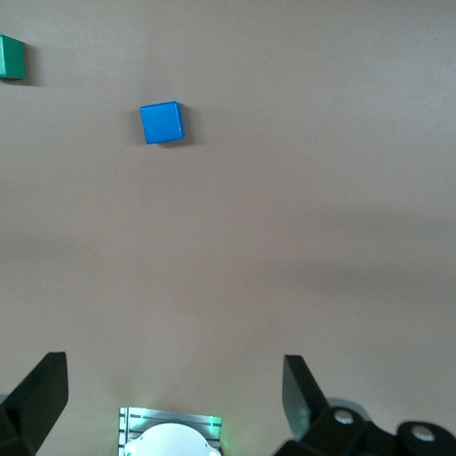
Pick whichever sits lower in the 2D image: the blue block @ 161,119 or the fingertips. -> the fingertips
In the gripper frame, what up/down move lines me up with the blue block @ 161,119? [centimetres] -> 16.6 up
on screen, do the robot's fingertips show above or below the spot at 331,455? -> above
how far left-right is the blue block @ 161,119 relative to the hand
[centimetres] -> 4.1 to the left
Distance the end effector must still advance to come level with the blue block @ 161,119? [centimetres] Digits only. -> 34.0
